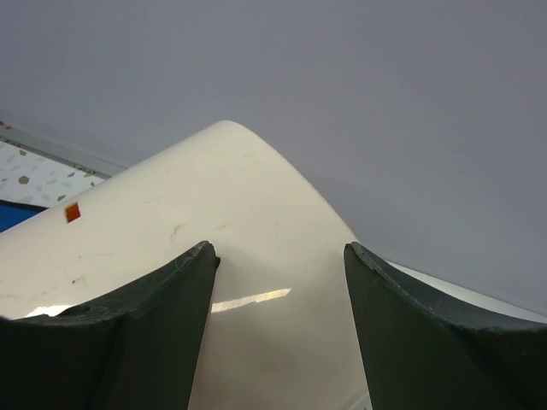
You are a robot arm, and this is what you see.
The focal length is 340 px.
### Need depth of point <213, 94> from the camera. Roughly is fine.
Approximately 32 centimeters.

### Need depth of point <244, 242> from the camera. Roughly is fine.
Approximately 15 centimeters.

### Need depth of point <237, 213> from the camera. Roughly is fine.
Approximately 15 centimeters.

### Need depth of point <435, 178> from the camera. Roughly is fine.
Approximately 29 centimeters.

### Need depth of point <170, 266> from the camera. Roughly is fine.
Approximately 11 centimeters.

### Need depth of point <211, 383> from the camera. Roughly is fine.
Approximately 13 centimeters.

